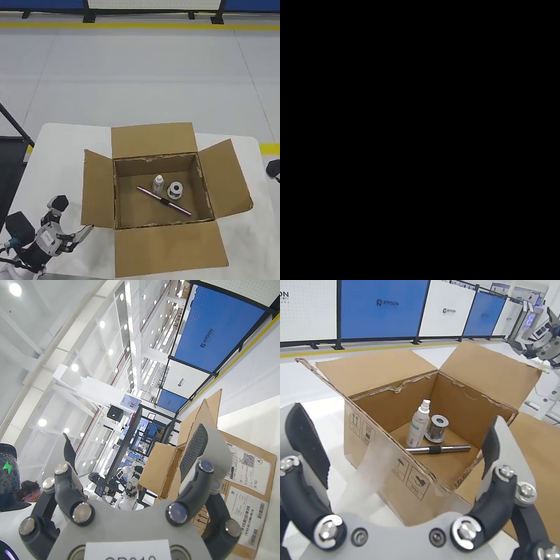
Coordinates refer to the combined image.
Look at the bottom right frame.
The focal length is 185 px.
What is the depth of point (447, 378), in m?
0.509
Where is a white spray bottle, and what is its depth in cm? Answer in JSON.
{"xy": [417, 423], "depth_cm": 44.2}
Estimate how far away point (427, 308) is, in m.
3.209
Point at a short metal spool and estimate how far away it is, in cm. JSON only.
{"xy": [438, 429], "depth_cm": 47.7}
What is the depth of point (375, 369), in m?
0.446
